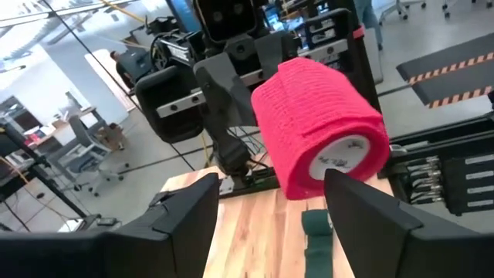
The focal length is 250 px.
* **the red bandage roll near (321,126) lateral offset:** 1.7 cm to the right
